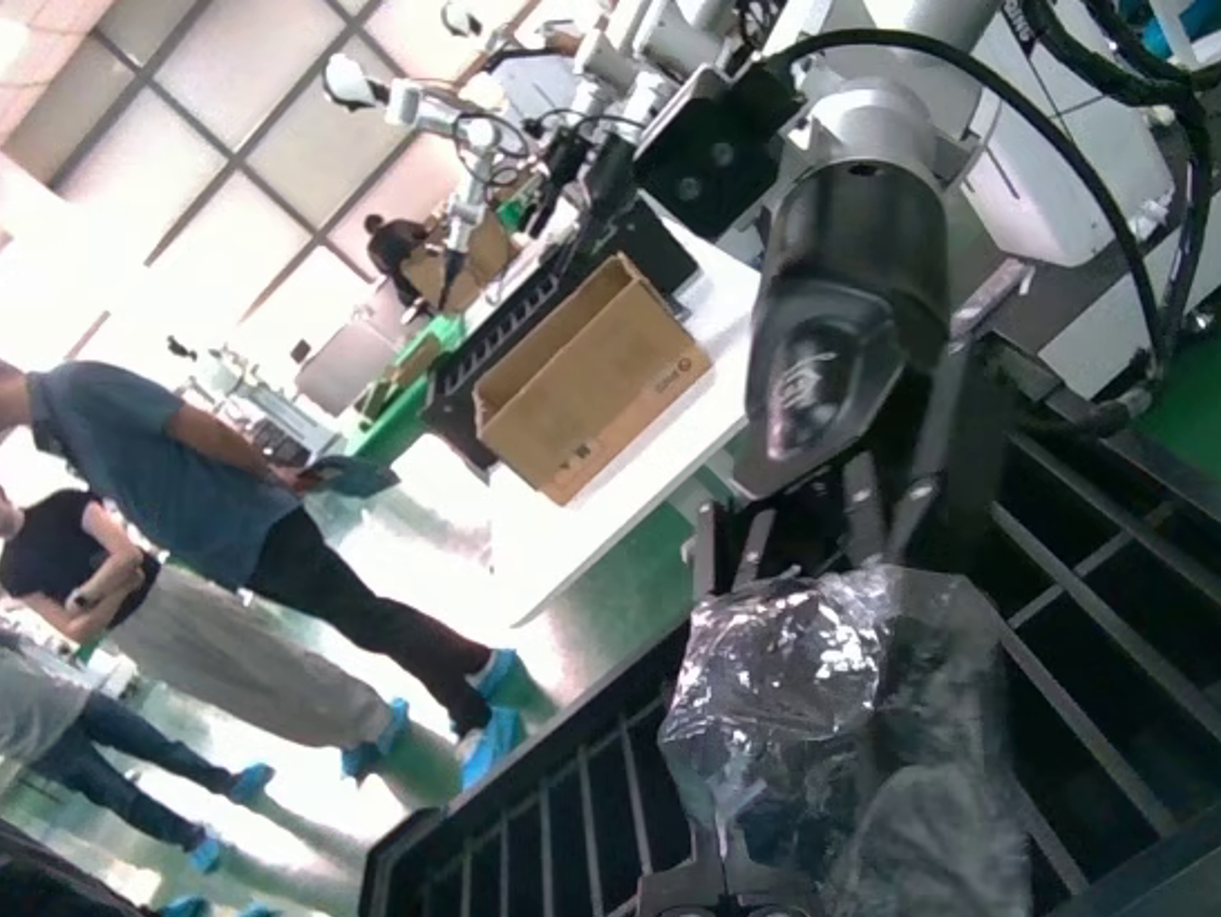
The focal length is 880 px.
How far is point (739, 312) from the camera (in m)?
1.277
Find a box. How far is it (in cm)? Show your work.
Pixel: (609, 358)
Edge pixels: (504, 459), (665, 307)
Size in pixels = sqrt((665 - 504)**2 + (459 - 307)**2) = 221 px
Actual size ~ 29.5 cm
Distance from the camera = focal length * actual size / size in pixels = 880 * 29.5 / 221 = 117.5 cm
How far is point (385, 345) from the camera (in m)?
5.963
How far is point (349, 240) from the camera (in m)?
6.110
